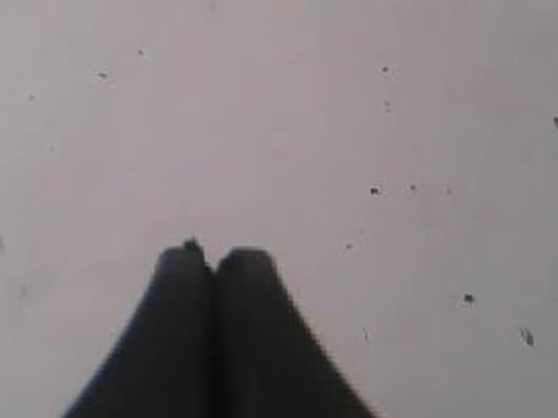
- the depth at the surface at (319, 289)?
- 27.7 cm
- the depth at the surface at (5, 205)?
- 28.8 cm
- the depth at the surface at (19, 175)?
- 29.5 cm
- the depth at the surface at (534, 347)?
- 26.9 cm
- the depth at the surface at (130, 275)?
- 27.7 cm
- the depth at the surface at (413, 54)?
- 33.5 cm
